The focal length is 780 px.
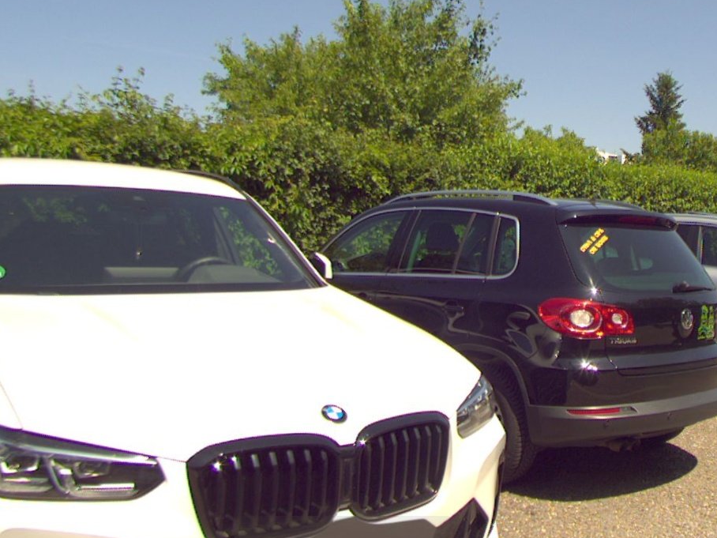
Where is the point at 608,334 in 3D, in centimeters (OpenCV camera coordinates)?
(131, 33, 395)

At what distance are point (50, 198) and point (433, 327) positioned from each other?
198 cm

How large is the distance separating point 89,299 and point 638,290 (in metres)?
2.78

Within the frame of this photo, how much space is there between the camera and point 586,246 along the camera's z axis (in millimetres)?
4235

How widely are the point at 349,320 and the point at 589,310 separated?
1693 mm

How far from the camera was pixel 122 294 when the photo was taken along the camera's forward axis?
3.11 m

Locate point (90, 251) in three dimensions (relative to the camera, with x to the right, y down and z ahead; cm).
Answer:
(-167, -11, 526)

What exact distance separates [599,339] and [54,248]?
3.38m

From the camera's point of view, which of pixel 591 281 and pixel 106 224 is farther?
pixel 106 224

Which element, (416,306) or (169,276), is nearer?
(416,306)

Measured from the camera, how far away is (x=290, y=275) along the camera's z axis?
12.3 ft

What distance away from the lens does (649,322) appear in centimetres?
410

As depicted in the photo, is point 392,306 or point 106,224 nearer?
point 392,306

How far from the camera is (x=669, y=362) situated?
413 cm

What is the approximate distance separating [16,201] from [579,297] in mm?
2879

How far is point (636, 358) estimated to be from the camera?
398 centimetres

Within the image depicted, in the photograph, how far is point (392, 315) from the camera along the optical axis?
3210 millimetres

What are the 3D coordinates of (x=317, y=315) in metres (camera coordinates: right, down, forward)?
(-0.15, 0.17, 3.08)

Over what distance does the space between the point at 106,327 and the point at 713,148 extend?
2033 cm

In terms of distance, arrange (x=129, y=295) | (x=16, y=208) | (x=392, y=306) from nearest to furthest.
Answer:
1. (x=129, y=295)
2. (x=392, y=306)
3. (x=16, y=208)

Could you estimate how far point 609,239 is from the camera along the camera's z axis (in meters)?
4.31

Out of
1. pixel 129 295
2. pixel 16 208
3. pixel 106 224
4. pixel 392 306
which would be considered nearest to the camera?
pixel 129 295

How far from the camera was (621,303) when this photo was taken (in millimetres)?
4070
